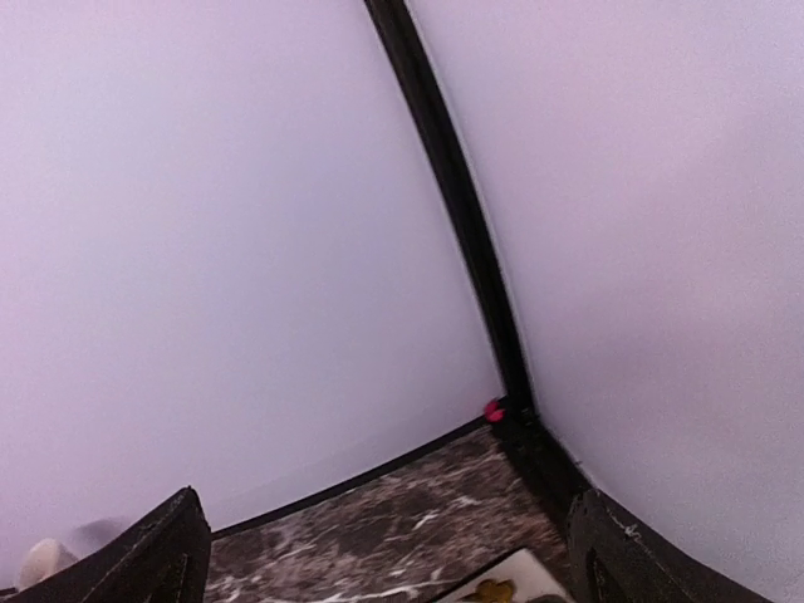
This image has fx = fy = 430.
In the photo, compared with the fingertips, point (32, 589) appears lower.
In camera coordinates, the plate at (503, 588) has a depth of 31.6cm.
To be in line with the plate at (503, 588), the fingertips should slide 10.0cm right.
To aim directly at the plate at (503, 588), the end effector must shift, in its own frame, down.
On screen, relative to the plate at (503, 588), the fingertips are higher.
